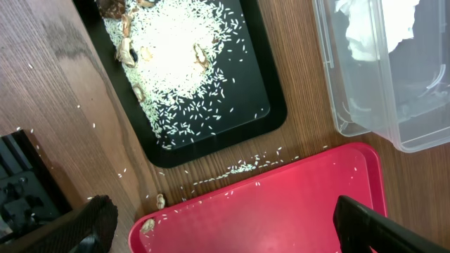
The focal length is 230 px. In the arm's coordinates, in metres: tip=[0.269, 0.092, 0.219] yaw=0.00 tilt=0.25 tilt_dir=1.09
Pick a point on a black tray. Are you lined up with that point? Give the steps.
Black tray: at (254, 95)
Going straight down, the gripper lands at: (205, 112)
Gap right in the picture: about 0.067 m
Gap up in the picture: about 0.024 m
Picture right, in the arm's axes = (cos(yaw), sin(yaw)) = (cos(0.00), sin(0.00)) = (1.000, 0.000)
Picture up, in the arm's axes = (-sin(yaw), cos(yaw)) = (0.000, 1.000)
Move = gap right * picture right + gap up * picture up = 0.067 * (1.000, 0.000) + 0.024 * (0.000, 1.000) = (0.067, 0.024) m
Target = tip + move = (0.269, 0.092) + (0.067, 0.024) = (0.336, 0.116) m
Length of the move = sqrt(0.067^2 + 0.024^2) = 0.071 m
Lined up (within 0.02 m)? 0.071 >= 0.02, so no
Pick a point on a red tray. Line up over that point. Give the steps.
Red tray: at (266, 214)
Going straight down, the gripper lands at: (205, 112)
Gap right in the picture: about 0.096 m
Gap up in the picture: about -0.171 m
Picture right, in the arm's axes = (cos(yaw), sin(yaw)) = (cos(0.00), sin(0.00)) = (1.000, 0.000)
Picture up, in the arm's axes = (-sin(yaw), cos(yaw)) = (0.000, 1.000)
Move = gap right * picture right + gap up * picture up = 0.096 * (1.000, 0.000) + (-0.171) * (0.000, 1.000) = (0.096, -0.171) m
Target = tip + move = (0.269, 0.092) + (0.096, -0.171) = (0.365, -0.079) m
Length of the move = sqrt(0.096^2 + (-0.171)^2) = 0.196 m
Lined up before the move (within 0.02 m)? 0.196 >= 0.02, so no
